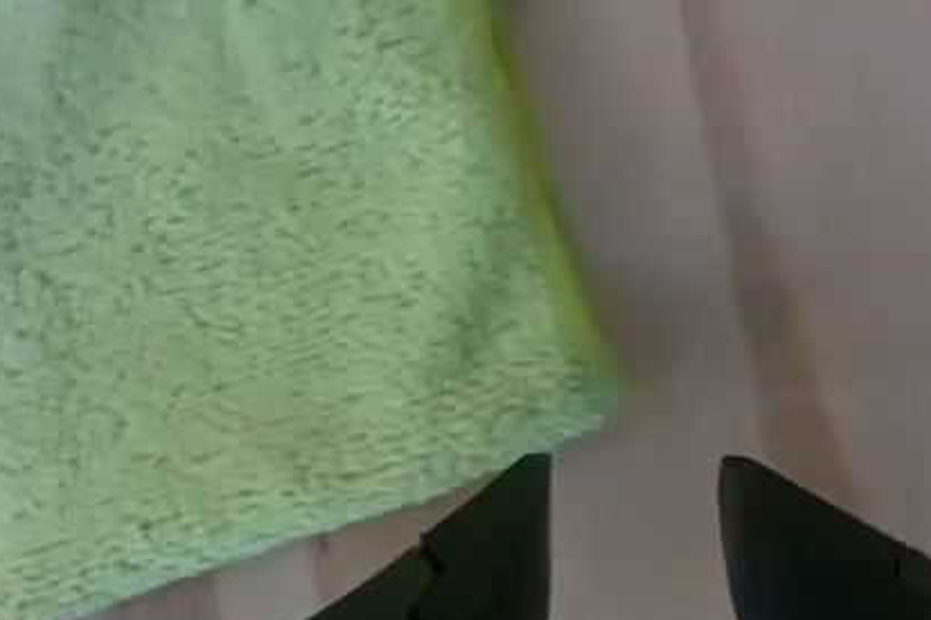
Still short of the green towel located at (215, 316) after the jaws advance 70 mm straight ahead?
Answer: nope
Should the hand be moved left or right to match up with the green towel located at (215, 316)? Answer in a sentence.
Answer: To center on the green towel located at (215, 316), the arm must translate left.
